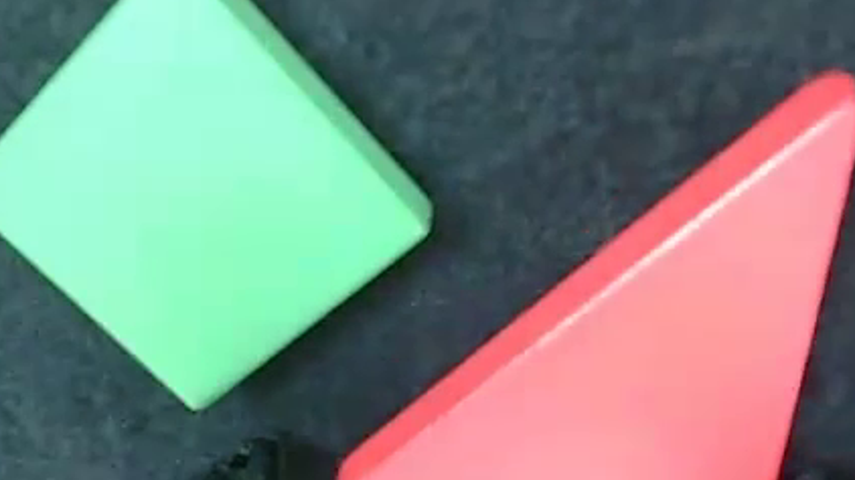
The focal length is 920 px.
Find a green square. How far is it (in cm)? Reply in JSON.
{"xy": [195, 199], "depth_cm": 9.4}
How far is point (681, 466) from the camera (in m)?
0.11
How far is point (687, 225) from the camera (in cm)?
9.3
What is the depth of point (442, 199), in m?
0.10
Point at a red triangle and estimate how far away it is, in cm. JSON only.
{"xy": [627, 456], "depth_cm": 10.7}
